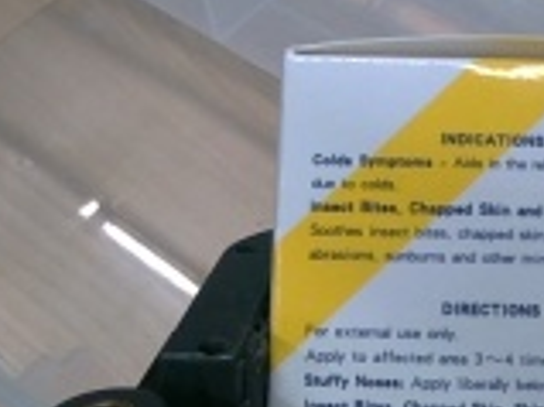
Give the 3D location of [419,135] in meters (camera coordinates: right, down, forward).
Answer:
(0.017, -0.008, 0.082)

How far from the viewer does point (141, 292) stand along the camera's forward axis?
0.316 meters

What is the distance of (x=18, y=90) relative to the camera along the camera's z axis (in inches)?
15.23

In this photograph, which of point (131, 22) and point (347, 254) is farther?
point (131, 22)

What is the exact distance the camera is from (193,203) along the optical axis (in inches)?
13.26

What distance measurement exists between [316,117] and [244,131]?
0.272 meters

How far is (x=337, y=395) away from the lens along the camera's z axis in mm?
78

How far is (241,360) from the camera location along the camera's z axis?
75 millimetres

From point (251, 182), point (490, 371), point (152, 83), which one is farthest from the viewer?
point (152, 83)

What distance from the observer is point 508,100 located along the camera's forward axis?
81 millimetres

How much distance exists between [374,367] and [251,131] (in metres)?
0.281

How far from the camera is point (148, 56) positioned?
0.388 meters

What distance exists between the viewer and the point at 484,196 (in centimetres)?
8.0

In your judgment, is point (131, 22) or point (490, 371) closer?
point (490, 371)

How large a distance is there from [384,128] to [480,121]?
1.1 cm

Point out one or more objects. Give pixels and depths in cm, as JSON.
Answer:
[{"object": "small white medicine carton", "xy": [497, 340], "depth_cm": 7.6}]

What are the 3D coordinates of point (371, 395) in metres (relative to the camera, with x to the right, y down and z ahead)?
(0.011, 0.020, 0.077)

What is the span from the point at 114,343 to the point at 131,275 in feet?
0.099
